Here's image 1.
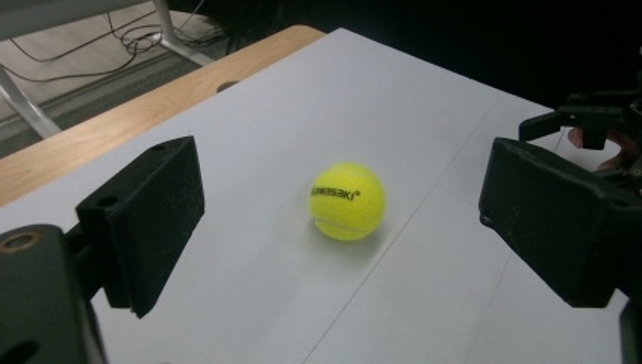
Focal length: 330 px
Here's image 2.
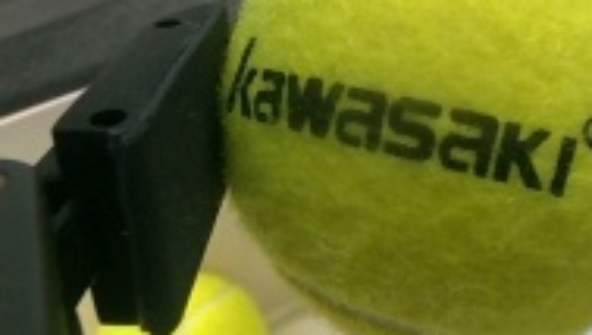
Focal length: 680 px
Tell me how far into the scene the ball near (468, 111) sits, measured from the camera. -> 3.2 inches.
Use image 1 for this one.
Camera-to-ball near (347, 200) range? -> 10.2 inches.
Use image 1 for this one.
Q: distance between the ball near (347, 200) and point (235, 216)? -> 4.5 inches.
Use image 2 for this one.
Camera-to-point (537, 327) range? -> 3.6 inches.
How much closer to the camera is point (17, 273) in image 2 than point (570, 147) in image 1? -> 13.6 inches.
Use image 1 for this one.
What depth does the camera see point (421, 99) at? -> 18.5 inches.
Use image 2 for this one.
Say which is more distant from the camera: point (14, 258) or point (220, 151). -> Point (220, 151).
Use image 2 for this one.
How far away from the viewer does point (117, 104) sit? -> 3.4 inches.
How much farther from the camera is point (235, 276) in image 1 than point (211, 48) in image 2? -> 6.5 inches.
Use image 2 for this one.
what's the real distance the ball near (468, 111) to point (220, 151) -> 1.6 inches.
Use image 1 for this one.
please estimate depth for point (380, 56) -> 21.6 inches.
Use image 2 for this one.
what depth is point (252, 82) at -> 3.8 inches.
